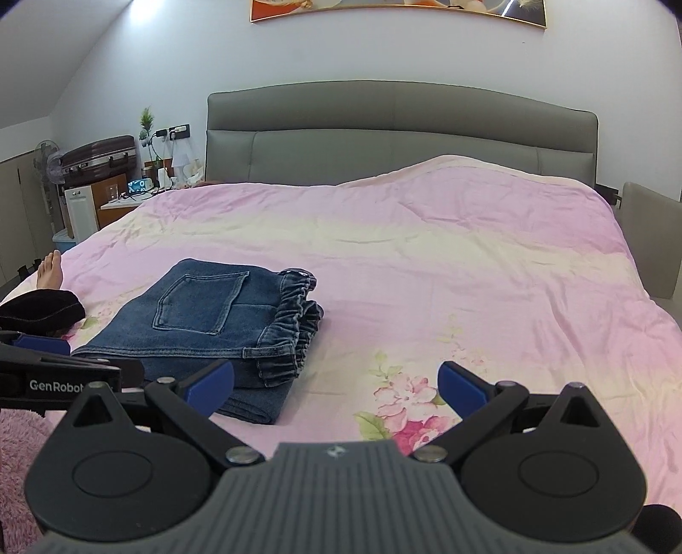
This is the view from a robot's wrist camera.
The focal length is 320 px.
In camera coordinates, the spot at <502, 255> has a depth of 66.6 cm.
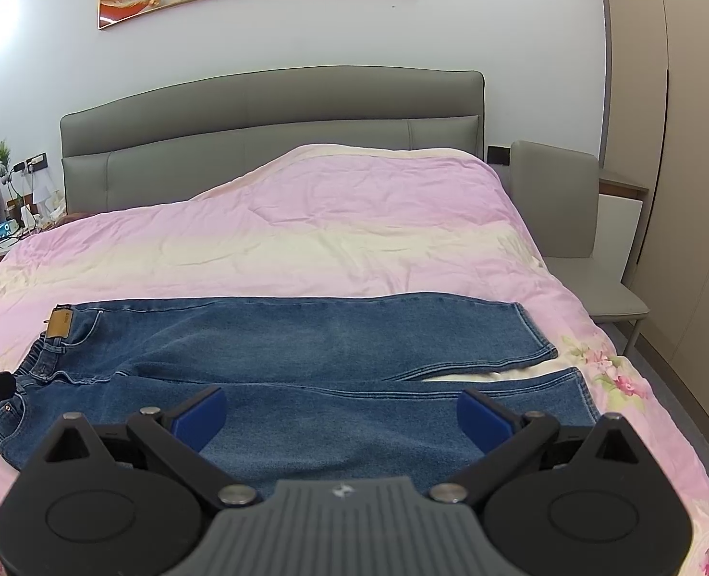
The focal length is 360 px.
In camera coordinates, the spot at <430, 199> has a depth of 100.3 cm.
